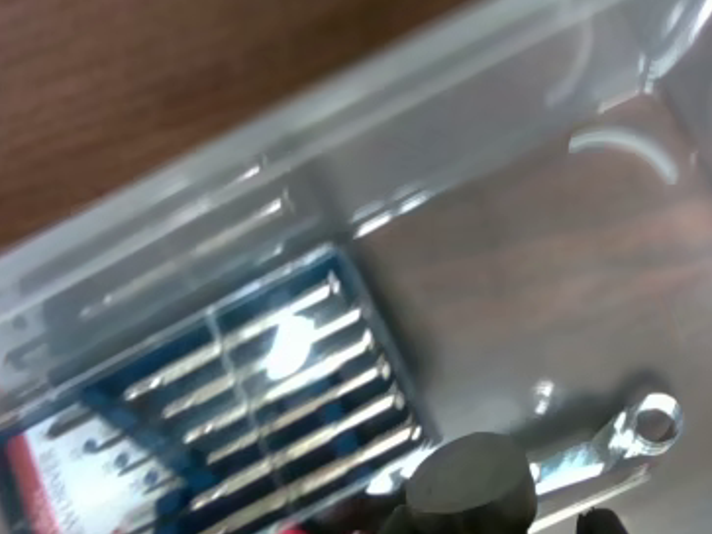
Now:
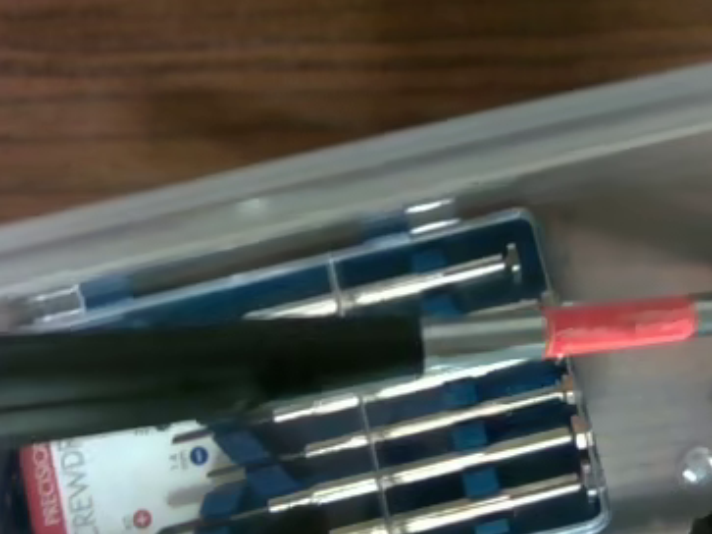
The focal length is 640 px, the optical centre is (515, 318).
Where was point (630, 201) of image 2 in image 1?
[425, 216]
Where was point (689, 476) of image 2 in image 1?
[539, 410]
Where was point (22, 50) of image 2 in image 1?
out of view
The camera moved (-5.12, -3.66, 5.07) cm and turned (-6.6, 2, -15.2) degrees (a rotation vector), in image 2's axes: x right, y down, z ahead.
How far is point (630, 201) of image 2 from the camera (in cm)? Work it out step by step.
Same point in image 1: (425, 216)
Lens distortion: small
Corrected for the turn = (425, 216) rotated by (6.6, -2, 15.2) degrees = (440, 115)
Parallax in x = 440 - 630 = -190 px
Pixels from centre = 440 - 515 = -75 px
Depth = (focal length * move right - pixels from centre * move ahead) / parallax = (640 * (-5.12) - (-75) * 5.07) / (-190) = (-3276.8 - (-380.25)) / (-190) = -2896.55 / (-190) = 15.2 cm
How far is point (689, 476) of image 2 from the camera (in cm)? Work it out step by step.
Same point in image 1: (539, 410)
Lens distortion: small
Corrected for the turn = (539, 410) rotated by (6.6, -2, 15.2) degrees = (502, 337)
Parallax in x = 502 - 689 = -187 px
Pixels from centre = 502 - 515 = -13 px
Depth = (focal length * move right - pixels from centre * move ahead) / parallax = (640 * (-5.12) - (-13) * 5.07) / (-187) = (-3276.8 - (-65.91)) / (-187) = -3210.89 / (-187) = 17.2 cm
